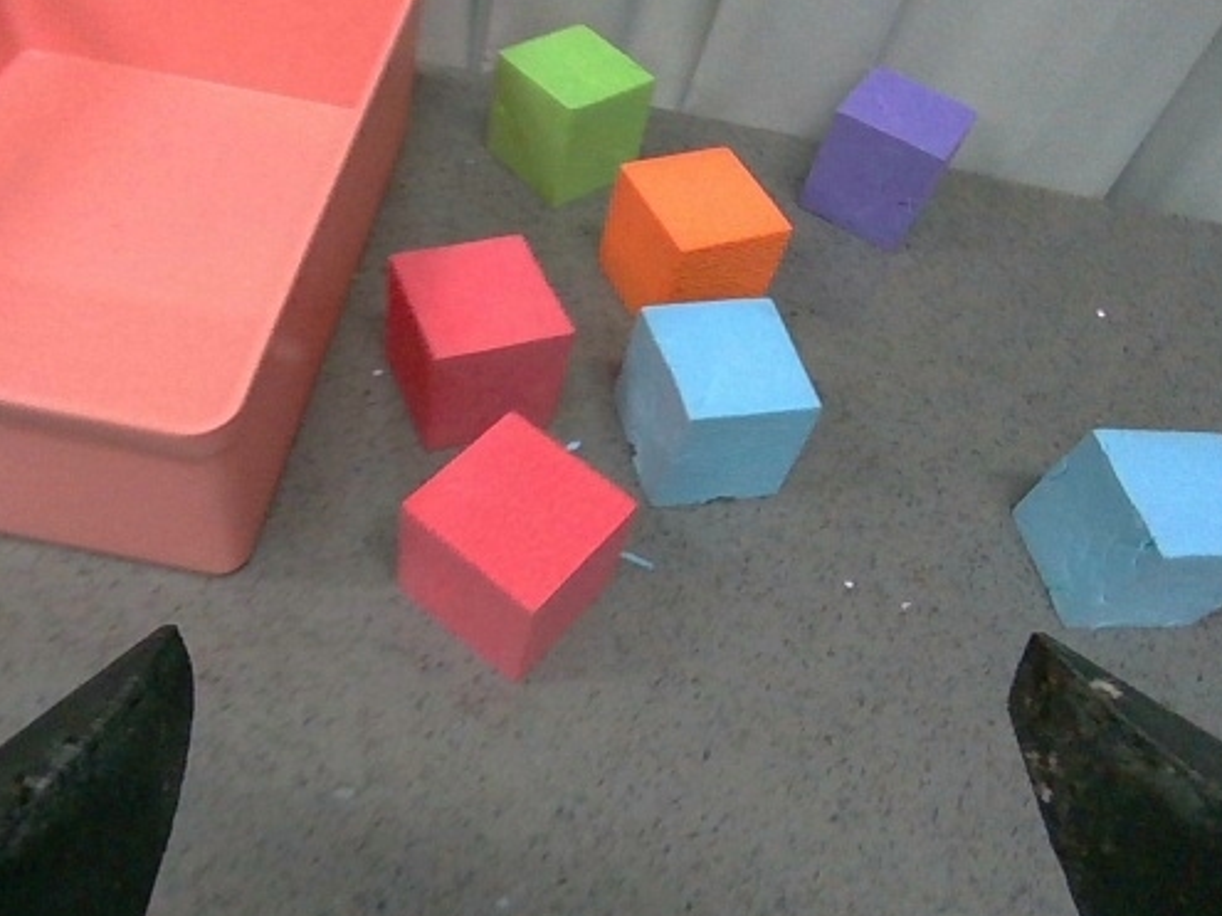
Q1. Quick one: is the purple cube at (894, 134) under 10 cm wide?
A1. yes

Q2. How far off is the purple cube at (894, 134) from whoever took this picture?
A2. approx. 50.2 cm

